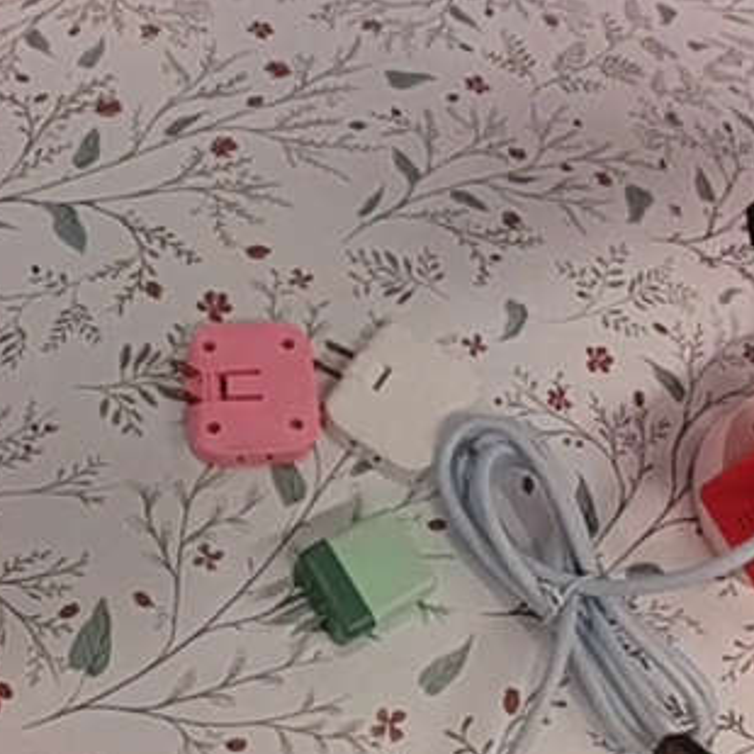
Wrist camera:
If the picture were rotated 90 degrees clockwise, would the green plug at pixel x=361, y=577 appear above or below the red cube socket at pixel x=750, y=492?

above

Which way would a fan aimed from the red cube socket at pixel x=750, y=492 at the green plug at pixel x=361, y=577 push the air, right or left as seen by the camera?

left

